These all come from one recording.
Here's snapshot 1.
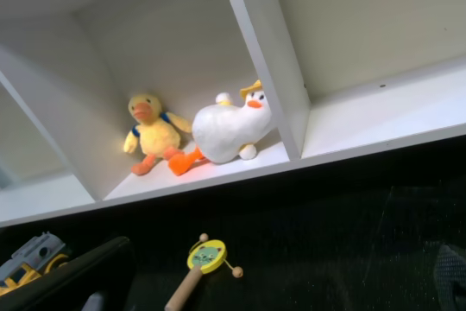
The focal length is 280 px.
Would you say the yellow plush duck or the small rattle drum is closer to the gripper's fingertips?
The small rattle drum.

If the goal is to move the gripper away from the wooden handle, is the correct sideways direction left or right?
Right.

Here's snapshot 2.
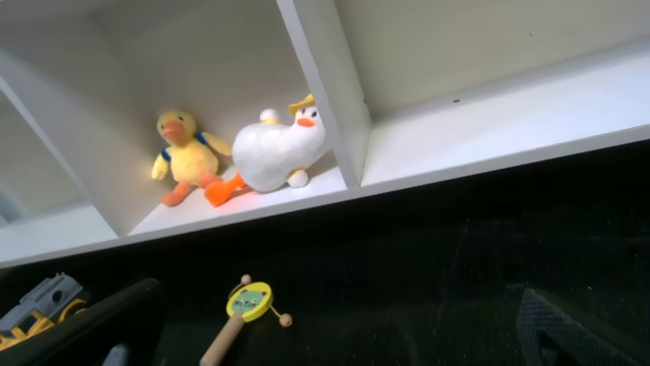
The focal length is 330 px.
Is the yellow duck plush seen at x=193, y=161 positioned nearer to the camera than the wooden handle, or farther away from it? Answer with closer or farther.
Farther.

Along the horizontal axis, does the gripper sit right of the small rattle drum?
Yes.

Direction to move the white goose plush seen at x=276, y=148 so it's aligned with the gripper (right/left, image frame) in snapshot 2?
Right.

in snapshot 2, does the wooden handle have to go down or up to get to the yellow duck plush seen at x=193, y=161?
Up.

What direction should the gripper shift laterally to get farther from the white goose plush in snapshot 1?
Right.

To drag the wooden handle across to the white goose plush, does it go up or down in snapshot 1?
Up.

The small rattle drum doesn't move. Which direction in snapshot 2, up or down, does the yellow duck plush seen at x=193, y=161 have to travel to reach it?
Down.

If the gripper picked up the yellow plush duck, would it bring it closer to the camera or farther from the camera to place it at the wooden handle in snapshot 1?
Closer.

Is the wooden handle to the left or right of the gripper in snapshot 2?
Left.

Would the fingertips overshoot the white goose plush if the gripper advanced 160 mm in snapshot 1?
No.

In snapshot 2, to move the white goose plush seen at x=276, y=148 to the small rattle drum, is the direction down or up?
Down.

